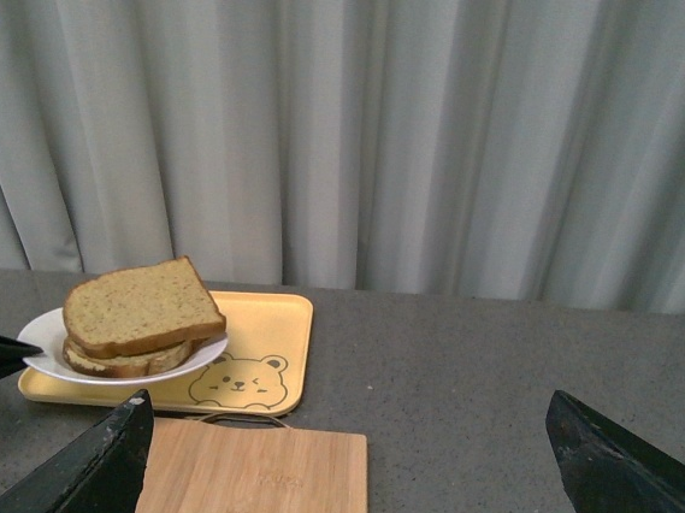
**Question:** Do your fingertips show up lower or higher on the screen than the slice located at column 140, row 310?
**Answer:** lower

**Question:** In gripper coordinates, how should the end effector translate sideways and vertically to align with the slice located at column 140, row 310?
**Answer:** 17.0 centimeters to the left, 18.4 centimeters down

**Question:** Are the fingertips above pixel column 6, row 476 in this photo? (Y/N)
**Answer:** Y

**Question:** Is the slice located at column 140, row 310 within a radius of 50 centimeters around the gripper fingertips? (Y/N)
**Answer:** Y

